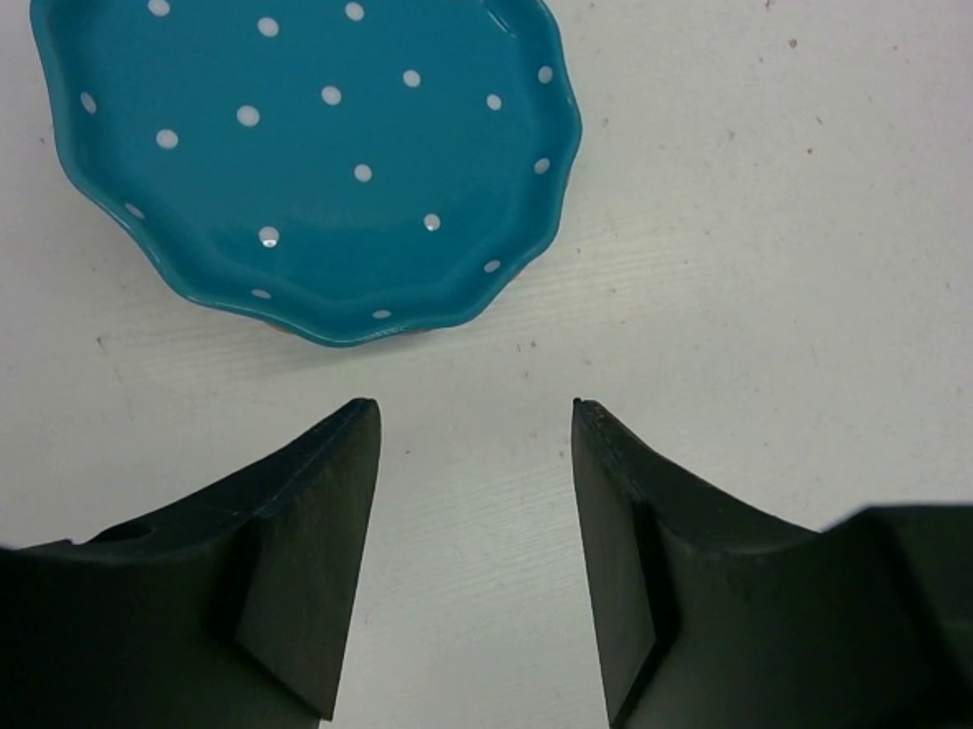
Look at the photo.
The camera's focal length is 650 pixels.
What forward distance along the gripper's pointing direction separates the fingertips from the blue plate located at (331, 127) (cm)? Leave out the unit. 13.6
Right or left: which way to slide the gripper toward the blue plate? left
